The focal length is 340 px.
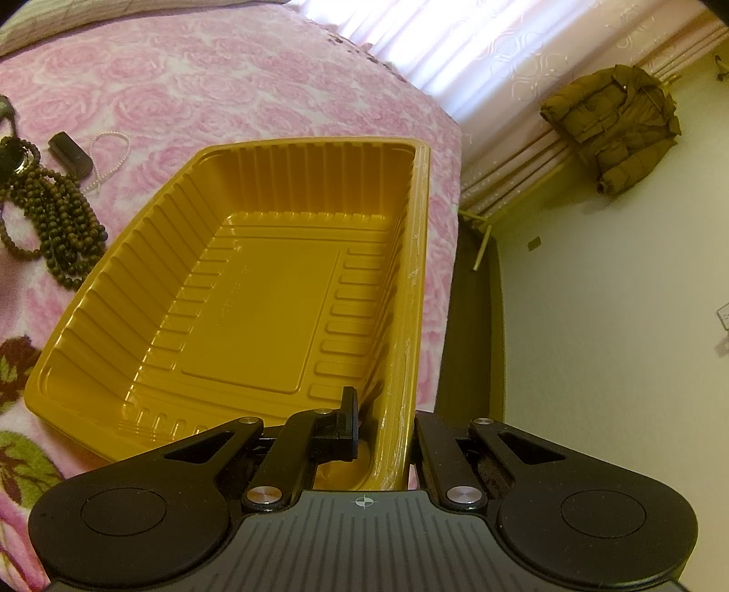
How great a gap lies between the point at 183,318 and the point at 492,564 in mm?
223

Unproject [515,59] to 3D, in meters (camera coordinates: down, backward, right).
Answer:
(-1.270, -1.214, 0.758)

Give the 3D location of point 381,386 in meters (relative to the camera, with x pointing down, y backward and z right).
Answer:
(0.025, -0.117, 0.006)

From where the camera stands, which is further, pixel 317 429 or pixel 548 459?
pixel 317 429

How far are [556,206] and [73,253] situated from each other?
2.089 metres

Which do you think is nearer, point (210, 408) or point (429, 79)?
point (210, 408)

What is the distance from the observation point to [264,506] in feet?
0.167

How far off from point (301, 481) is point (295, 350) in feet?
0.445

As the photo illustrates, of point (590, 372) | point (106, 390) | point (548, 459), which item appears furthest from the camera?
point (590, 372)

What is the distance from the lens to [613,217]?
1250 mm

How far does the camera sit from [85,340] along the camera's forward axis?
0.143 m

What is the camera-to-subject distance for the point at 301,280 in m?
0.225

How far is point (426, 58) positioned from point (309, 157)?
5.411 ft

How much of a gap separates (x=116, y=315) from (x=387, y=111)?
795 mm

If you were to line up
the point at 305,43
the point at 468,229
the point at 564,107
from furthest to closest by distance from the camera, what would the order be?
the point at 468,229
the point at 564,107
the point at 305,43

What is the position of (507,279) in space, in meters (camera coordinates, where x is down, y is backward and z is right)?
(-0.191, -1.777, 0.800)

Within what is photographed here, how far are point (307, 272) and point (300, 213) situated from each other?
0.214ft

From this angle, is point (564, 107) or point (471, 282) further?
point (471, 282)

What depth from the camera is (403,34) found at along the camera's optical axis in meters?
1.263

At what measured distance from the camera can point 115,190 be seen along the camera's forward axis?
0.238m

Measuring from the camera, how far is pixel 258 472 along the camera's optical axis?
60mm

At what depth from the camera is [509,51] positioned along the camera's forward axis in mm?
1197

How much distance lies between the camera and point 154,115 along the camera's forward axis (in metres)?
0.304
